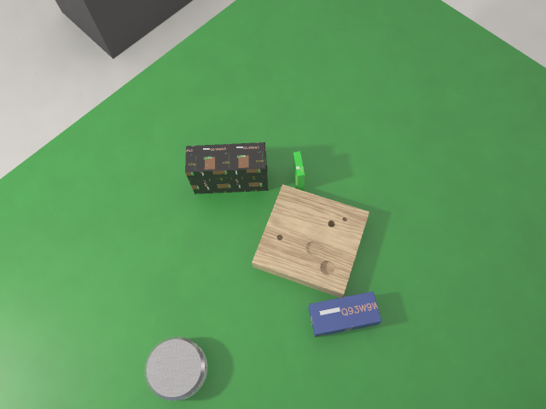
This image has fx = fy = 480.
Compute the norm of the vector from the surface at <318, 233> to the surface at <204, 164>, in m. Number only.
0.206
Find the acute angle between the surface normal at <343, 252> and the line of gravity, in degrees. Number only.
0
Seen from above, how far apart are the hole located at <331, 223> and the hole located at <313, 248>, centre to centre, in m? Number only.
0.050
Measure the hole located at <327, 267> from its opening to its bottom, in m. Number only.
0.007
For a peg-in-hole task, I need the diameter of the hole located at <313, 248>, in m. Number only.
0.023
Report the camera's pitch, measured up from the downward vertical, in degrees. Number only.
23
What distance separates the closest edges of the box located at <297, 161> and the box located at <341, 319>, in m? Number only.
0.193
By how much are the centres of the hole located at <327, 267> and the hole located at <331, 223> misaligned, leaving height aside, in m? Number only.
0.071
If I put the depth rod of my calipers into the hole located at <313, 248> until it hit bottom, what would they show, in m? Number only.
0.004
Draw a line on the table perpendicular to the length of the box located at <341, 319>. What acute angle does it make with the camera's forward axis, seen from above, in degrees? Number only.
11
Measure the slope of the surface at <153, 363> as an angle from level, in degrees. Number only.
1
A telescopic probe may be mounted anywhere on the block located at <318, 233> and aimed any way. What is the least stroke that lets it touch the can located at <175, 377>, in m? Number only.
0.143
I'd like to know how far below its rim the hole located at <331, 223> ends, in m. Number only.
0.020
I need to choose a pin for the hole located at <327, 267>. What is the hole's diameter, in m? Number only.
0.022
